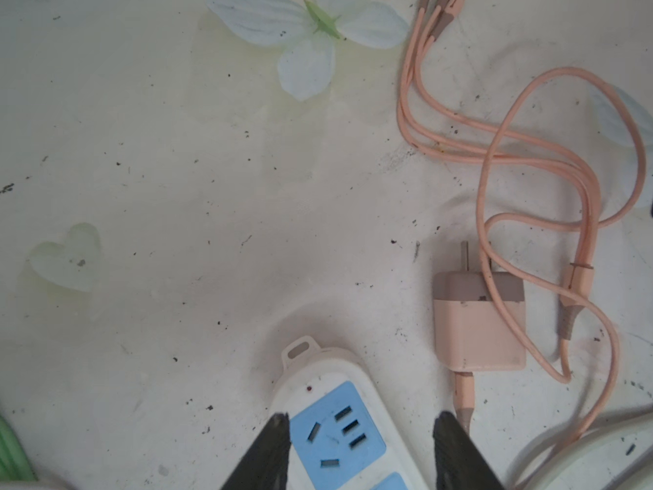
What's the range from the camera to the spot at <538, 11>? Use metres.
0.208 metres

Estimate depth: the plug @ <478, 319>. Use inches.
6.0 inches

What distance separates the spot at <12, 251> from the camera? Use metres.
0.187 metres

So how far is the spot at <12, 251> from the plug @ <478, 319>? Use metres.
0.237 metres

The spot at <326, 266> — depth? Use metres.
0.184 metres

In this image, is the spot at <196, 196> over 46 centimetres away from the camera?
no

